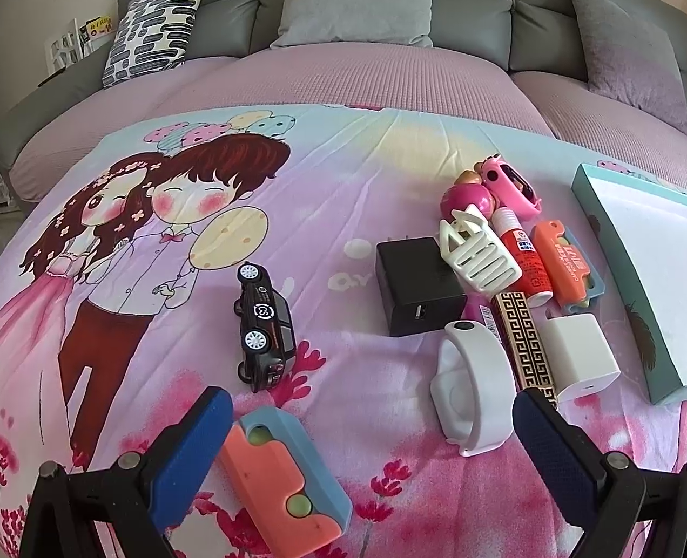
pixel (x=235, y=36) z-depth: 82.4 cm.
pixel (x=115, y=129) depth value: 53.7 cm.
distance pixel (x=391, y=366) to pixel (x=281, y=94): 45.9 cm.
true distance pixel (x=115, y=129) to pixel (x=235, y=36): 55.9 cm.
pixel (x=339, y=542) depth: 11.4 cm.
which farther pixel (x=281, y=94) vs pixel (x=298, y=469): Pixel (x=281, y=94).
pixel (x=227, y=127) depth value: 36.2 cm.
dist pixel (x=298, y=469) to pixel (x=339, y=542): 4.1 cm.
